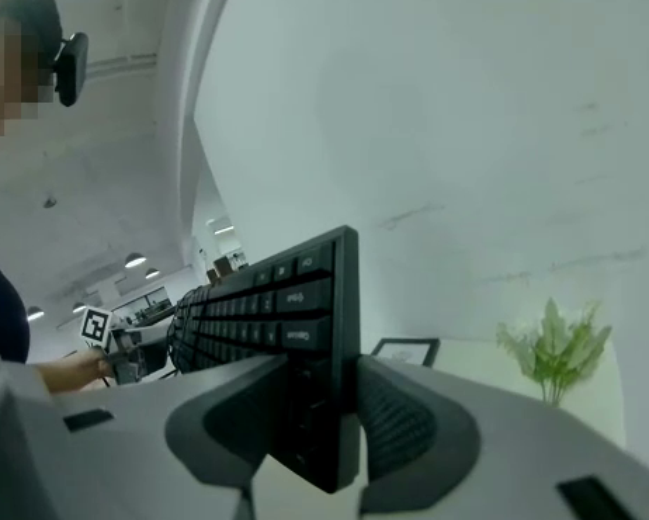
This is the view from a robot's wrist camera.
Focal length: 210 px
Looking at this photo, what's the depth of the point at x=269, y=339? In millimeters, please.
122 mm
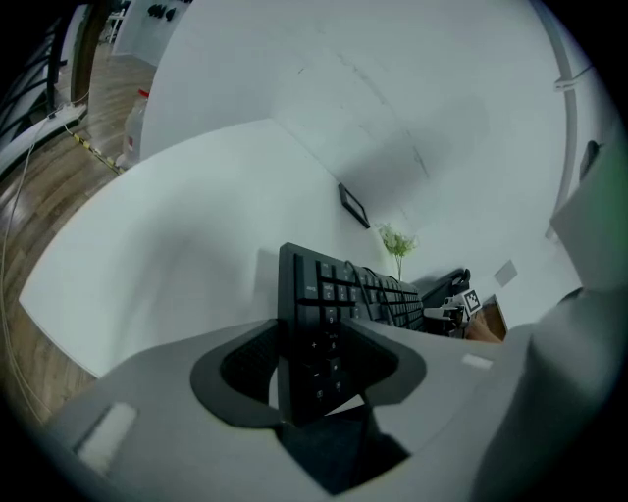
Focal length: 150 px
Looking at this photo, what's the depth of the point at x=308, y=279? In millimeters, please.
108 mm
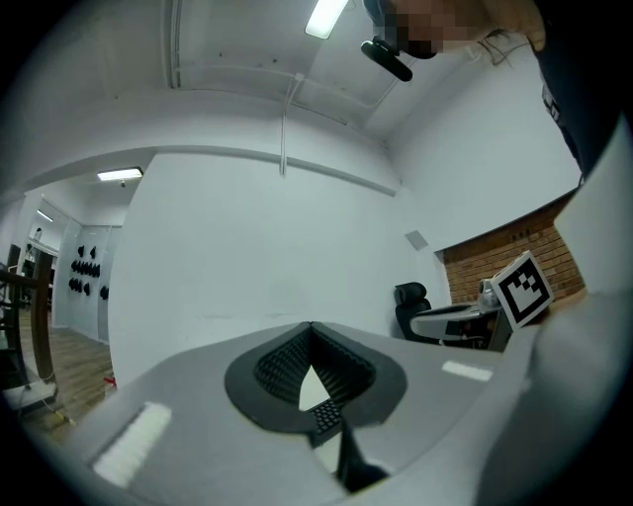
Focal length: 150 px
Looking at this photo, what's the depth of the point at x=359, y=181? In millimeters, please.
1366 mm
